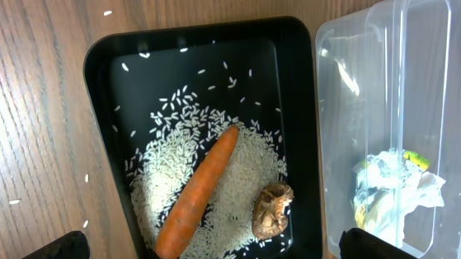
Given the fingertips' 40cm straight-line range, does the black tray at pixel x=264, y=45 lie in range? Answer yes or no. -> yes
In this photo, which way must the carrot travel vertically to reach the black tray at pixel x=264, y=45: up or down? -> up
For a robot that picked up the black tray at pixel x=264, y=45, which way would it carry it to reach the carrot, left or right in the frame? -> left
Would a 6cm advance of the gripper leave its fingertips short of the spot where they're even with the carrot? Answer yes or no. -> yes
